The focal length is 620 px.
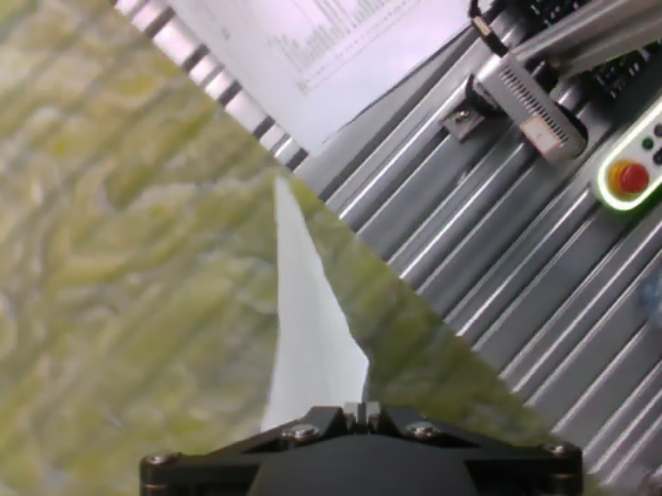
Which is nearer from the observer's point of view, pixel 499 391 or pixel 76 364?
pixel 76 364

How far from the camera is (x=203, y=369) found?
543 millimetres

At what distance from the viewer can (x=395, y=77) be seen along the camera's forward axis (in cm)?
55.2

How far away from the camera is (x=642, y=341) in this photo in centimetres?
59.7

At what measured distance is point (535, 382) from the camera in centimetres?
58.5

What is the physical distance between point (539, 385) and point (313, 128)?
0.321 metres

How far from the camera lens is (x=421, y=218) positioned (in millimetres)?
563

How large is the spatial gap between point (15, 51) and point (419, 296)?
0.390 metres

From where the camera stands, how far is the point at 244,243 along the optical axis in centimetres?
54.2

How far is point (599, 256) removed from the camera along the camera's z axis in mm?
587

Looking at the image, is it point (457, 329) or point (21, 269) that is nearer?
point (21, 269)

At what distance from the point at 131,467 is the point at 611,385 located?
446mm

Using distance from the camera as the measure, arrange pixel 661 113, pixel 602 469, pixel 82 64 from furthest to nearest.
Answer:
1. pixel 602 469
2. pixel 661 113
3. pixel 82 64

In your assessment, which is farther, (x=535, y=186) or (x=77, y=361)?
(x=535, y=186)

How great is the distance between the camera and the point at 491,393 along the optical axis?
579 mm

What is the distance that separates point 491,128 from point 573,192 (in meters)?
0.101

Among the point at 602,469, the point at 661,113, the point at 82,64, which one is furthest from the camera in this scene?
the point at 602,469

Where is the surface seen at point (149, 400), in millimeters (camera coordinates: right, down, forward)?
(-152, 128, 539)

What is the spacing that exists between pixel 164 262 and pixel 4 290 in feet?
0.405

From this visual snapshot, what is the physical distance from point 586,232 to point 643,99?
134 mm

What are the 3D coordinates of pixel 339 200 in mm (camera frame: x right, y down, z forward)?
(8, -42, 552)

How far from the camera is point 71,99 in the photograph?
51.9 cm

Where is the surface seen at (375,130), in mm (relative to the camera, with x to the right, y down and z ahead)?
(40, -105, 553)
